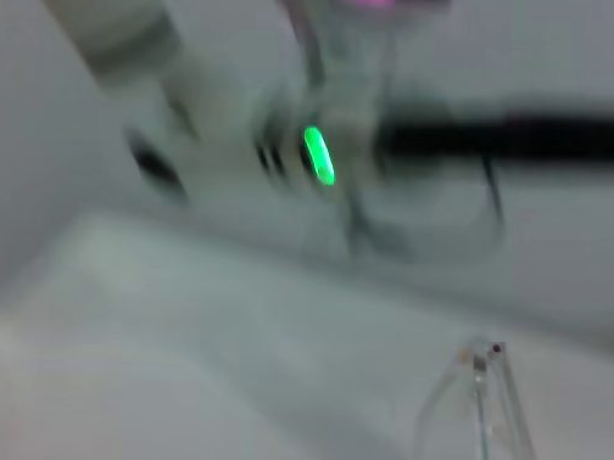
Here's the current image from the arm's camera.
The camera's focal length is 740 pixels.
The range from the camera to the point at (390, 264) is 76cm.
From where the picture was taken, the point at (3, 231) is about 74cm away.
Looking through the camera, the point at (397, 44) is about 67cm away.
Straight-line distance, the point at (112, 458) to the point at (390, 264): 43cm.
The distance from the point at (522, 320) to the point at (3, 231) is 52cm.
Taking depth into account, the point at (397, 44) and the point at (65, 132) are 32cm apart.
